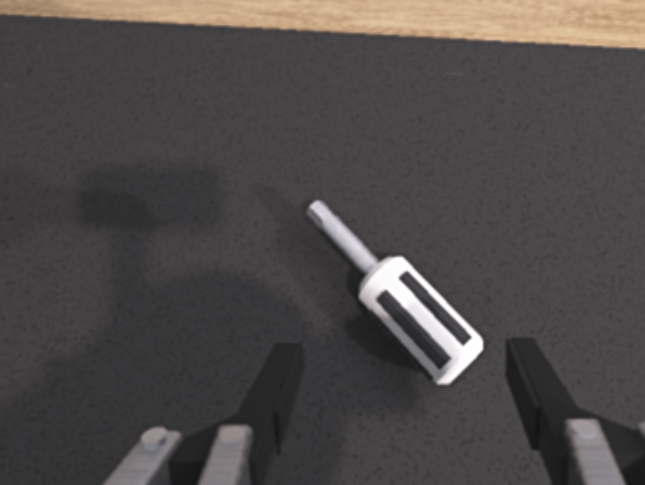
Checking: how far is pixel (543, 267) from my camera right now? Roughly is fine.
22 cm

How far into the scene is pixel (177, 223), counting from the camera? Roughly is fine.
24 cm

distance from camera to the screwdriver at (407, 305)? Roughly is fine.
20 cm

